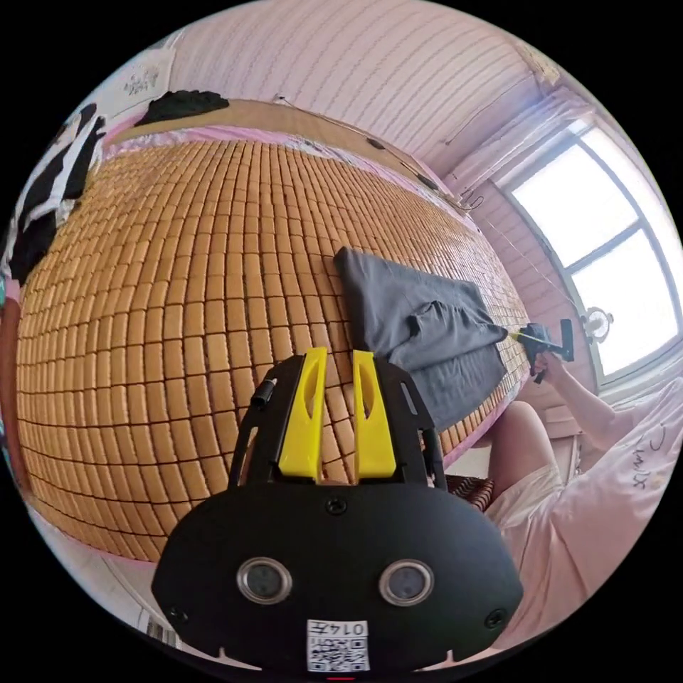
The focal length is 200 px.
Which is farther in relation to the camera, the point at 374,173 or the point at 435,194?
the point at 435,194

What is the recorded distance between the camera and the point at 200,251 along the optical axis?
211 mm

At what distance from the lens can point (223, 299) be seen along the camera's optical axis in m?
0.208

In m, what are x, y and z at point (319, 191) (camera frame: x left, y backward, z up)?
(0.059, -0.374, 0.361)

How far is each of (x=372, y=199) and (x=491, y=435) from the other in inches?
31.57

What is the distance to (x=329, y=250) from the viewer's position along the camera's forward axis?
1.036 feet

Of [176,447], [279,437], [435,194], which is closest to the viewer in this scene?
[279,437]

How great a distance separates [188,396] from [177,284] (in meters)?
0.136

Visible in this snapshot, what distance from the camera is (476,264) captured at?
0.724 m

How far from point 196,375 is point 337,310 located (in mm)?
196

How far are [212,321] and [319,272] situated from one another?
0.167 metres

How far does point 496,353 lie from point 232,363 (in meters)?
0.632

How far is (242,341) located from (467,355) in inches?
17.06

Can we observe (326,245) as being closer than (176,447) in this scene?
No

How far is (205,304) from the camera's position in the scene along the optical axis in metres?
0.196

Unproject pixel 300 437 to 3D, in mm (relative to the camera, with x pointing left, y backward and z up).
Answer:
(17, -70, -33)

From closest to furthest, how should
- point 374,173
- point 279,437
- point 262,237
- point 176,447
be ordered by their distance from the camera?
point 279,437, point 176,447, point 262,237, point 374,173

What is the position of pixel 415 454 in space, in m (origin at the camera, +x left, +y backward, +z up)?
(-0.026, -0.064, -0.038)

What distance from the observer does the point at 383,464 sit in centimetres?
6.2

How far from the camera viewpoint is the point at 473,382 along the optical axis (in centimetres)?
37.9

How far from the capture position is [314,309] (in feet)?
0.859

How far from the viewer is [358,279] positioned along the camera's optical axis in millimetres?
305

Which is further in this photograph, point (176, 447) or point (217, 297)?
point (217, 297)
